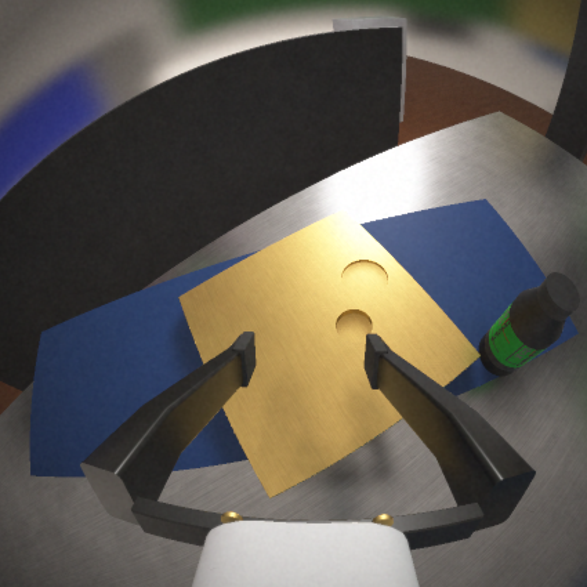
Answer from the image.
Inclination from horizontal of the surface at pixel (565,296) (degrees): 0°
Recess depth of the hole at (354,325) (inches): 0.3 inches
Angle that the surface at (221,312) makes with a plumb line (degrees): 90°
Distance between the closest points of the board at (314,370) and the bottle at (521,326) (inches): 0.3 inches
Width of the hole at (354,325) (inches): 1.2 inches
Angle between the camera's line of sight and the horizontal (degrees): 56°
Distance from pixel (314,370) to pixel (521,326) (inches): 6.3 inches
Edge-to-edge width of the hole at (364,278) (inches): 1.7 inches
